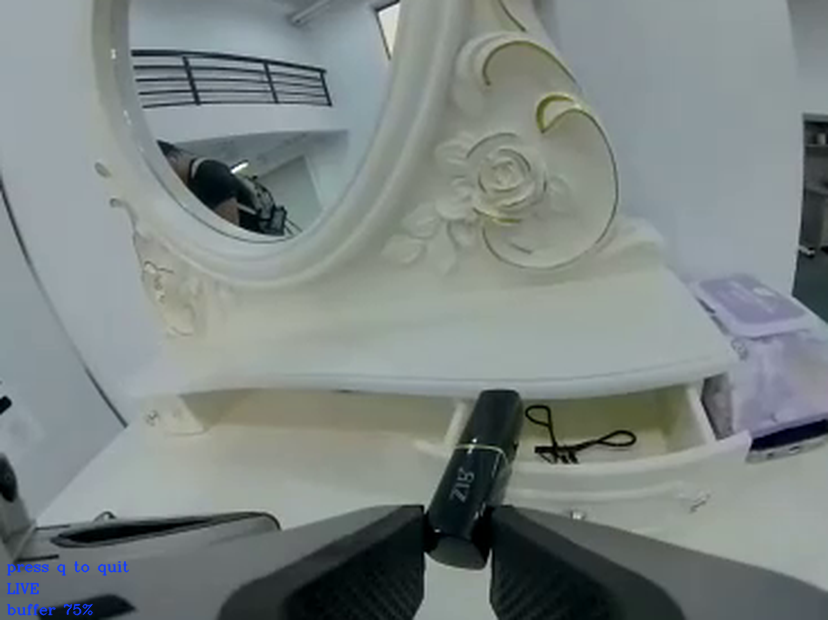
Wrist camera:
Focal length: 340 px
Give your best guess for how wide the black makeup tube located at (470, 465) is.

2.2 centimetres

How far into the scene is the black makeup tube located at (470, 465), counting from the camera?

11.6 centimetres

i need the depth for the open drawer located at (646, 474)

13.6 centimetres

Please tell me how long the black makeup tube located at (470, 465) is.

6.7 centimetres

